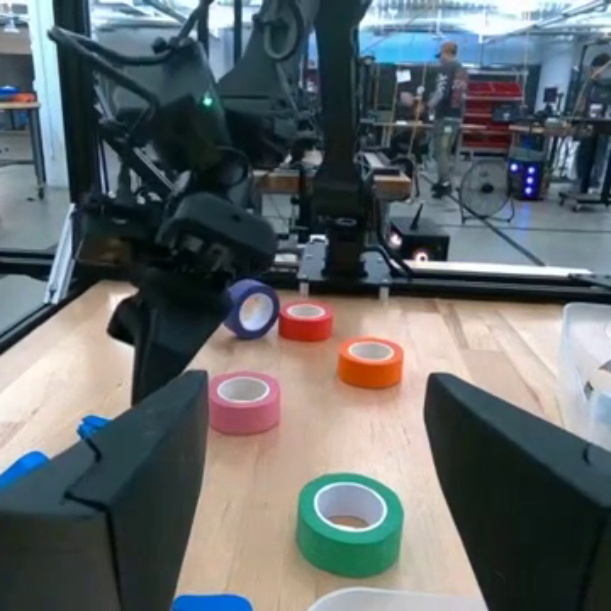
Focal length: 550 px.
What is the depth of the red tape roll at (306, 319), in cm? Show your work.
Physical size ~ 5.7 cm
Opposite edges: (280, 321), (333, 321)
Size in the image = 333 - 280 = 53 px
Distance = focal length * physical size / size in the image = 550 * 5.7 / 53 = 59.2 cm
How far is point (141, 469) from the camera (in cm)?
7.0
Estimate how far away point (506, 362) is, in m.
0.565
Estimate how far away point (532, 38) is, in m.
4.377
